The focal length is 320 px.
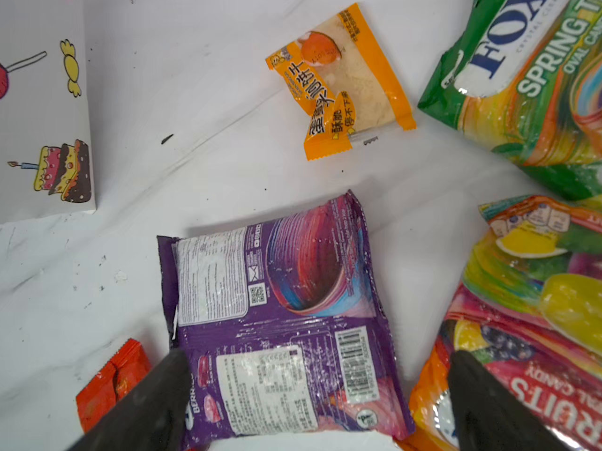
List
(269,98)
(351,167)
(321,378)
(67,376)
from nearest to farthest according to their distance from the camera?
(321,378) → (351,167) → (269,98) → (67,376)

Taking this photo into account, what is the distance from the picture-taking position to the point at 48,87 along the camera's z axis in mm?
231

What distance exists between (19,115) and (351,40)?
0.758ft

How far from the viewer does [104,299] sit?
0.286m

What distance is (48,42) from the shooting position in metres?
0.228

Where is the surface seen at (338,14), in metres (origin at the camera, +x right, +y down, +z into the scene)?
(0.028, -0.143, 0.212)

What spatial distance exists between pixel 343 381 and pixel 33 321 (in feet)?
0.970

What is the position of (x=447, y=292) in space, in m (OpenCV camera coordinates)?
(0.092, 0.038, 0.198)

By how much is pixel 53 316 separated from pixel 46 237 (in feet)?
0.226

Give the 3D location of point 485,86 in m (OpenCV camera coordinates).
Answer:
(0.107, -0.076, 0.169)

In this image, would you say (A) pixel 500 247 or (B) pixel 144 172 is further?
(B) pixel 144 172

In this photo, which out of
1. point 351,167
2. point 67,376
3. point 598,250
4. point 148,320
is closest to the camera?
point 598,250

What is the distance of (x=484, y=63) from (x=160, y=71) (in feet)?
0.854

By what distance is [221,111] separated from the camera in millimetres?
256

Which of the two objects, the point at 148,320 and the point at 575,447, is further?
the point at 148,320

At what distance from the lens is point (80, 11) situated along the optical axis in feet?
0.827

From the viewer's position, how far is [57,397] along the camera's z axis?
11.71 inches

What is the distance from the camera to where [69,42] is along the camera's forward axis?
244mm

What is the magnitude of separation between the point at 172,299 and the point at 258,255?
73 millimetres

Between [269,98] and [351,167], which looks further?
[269,98]

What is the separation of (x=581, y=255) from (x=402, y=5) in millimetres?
186

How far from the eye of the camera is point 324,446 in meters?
0.222

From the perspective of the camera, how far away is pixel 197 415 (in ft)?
0.744
